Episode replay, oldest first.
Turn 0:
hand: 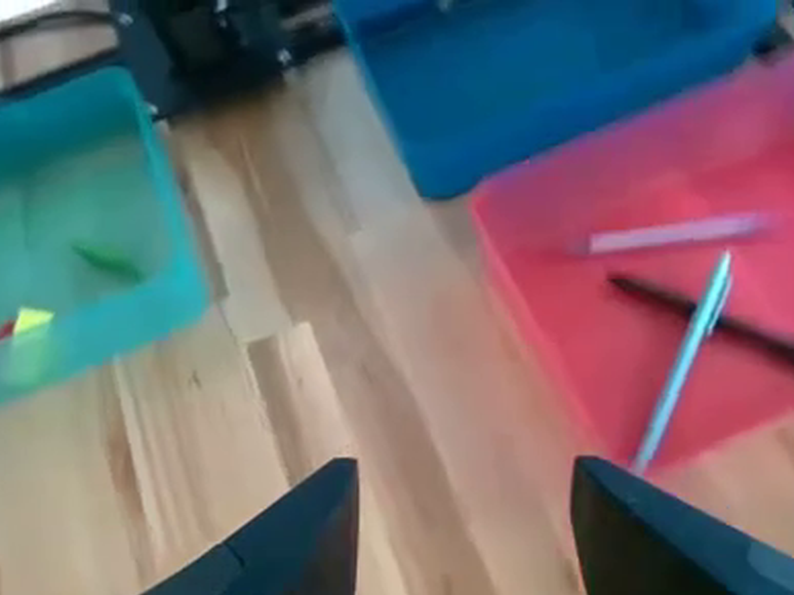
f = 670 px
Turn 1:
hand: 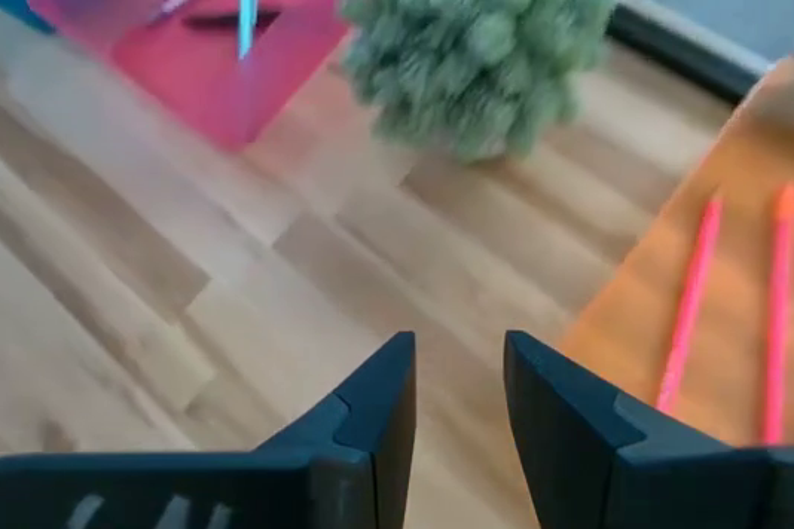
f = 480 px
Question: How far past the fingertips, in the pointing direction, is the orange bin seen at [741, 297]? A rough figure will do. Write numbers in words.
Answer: Eighteen centimetres

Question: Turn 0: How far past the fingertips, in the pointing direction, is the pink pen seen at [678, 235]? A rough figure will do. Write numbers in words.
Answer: Thirty-three centimetres

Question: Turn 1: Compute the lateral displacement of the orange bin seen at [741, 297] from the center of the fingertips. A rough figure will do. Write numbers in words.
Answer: Right: nineteen centimetres

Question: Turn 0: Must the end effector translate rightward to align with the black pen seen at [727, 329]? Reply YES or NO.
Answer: YES

